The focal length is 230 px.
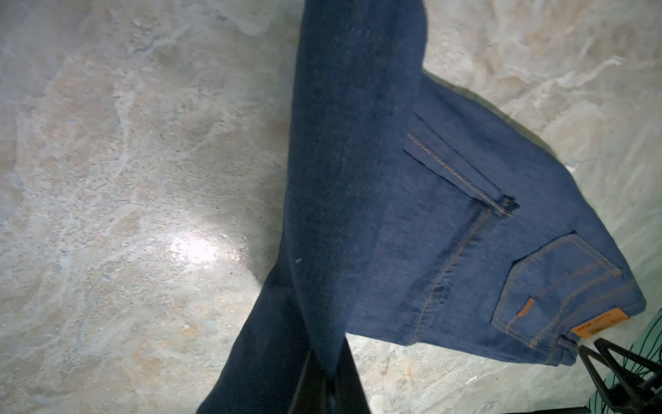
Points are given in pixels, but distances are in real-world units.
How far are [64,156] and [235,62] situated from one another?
0.115 metres

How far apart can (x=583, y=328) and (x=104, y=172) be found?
25.20 inches

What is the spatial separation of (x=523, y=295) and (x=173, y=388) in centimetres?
41.0

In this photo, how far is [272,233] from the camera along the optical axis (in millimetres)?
193

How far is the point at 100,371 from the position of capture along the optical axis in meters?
0.191

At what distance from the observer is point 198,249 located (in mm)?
181

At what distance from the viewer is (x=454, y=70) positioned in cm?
19.1

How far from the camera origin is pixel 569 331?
375mm

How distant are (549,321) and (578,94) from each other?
0.289 m

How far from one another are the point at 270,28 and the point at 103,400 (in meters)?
0.311

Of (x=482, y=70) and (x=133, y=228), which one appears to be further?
(x=482, y=70)

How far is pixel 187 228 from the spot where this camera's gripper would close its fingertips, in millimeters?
136

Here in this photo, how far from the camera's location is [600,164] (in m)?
0.282

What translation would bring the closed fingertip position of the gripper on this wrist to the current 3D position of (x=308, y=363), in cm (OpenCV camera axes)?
(-0.6, -0.4, -1.9)

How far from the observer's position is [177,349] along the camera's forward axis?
204mm

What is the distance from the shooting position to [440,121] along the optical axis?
19.3 centimetres

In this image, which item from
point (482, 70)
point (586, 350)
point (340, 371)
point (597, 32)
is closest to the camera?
point (340, 371)

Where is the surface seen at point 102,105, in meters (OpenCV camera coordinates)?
(-0.133, -0.059, 0.137)

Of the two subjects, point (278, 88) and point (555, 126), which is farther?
point (555, 126)

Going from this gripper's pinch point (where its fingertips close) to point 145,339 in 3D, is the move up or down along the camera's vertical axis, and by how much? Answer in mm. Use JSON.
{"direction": "down", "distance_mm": 49}

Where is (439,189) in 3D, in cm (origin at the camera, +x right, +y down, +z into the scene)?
(10.2, -1.8, 21.0)

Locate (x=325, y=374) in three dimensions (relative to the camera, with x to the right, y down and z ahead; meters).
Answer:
(0.000, 0.048, 0.073)

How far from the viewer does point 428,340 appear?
0.287 m

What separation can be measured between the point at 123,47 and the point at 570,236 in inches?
17.58

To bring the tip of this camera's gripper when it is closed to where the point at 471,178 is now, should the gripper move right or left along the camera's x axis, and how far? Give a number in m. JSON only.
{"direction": "right", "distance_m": 0.134}

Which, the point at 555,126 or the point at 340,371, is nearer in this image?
the point at 340,371

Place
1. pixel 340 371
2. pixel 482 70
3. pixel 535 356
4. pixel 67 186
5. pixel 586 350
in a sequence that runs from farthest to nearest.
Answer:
pixel 586 350 > pixel 535 356 > pixel 482 70 > pixel 67 186 > pixel 340 371
